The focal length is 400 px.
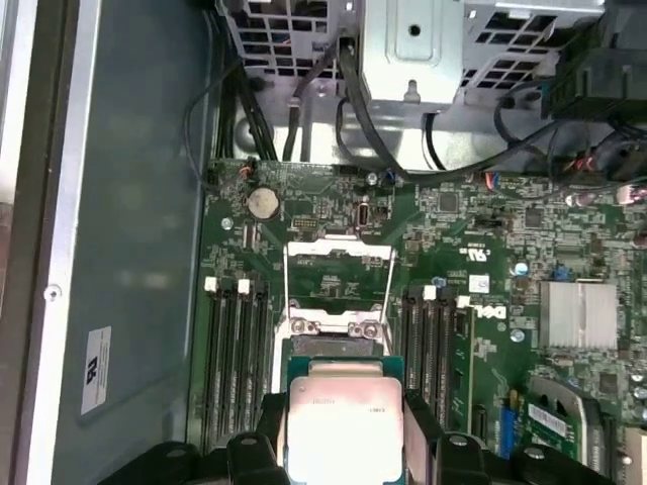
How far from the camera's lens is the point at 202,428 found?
9.94 inches

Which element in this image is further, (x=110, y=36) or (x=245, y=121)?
(x=245, y=121)

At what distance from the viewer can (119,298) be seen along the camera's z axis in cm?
16.6

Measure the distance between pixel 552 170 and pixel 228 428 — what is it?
0.272m

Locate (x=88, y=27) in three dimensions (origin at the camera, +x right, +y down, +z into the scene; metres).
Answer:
(-0.071, -0.066, 0.120)

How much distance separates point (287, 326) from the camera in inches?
10.16

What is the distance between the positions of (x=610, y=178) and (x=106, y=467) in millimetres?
329

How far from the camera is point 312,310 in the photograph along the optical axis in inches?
9.97

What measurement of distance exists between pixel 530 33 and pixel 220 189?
199 millimetres

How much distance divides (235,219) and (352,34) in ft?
0.434

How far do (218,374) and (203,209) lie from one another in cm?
10.8

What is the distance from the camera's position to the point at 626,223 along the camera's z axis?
26.8 centimetres

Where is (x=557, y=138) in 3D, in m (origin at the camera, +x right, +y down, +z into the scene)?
(0.162, -0.074, 0.273)

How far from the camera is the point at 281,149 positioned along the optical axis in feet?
0.942

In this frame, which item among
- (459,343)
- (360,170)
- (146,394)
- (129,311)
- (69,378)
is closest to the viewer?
(69,378)

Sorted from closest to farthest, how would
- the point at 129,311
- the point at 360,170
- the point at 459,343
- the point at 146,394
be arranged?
1. the point at 129,311
2. the point at 146,394
3. the point at 459,343
4. the point at 360,170

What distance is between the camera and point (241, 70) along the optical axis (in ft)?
0.898

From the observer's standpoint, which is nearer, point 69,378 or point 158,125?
point 69,378

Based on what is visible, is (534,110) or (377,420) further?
(534,110)

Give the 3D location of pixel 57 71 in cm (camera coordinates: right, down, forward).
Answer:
(-7.9, -5.2, 11.8)

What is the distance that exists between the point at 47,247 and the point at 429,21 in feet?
0.615

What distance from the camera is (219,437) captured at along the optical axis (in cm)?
25.2

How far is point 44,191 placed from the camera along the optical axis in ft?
0.379
